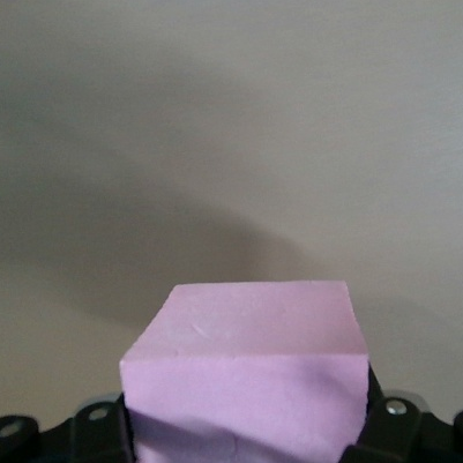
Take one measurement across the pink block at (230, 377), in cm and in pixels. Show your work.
True size ≈ 6.1 cm
Edge pixels: (121, 377), (366, 377)
Apparent size = 366 - 121 = 245 px
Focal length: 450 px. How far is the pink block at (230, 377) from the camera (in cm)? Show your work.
Distance = focal length · true size / apparent size = 450 · 6.1 / 245 = 11.2 cm
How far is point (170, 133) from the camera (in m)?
0.22
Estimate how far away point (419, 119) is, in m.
0.21
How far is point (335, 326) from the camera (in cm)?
12.4
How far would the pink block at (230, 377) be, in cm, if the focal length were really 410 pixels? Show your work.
Distance = focal length · true size / apparent size = 410 · 6.1 / 245 = 10.2 cm
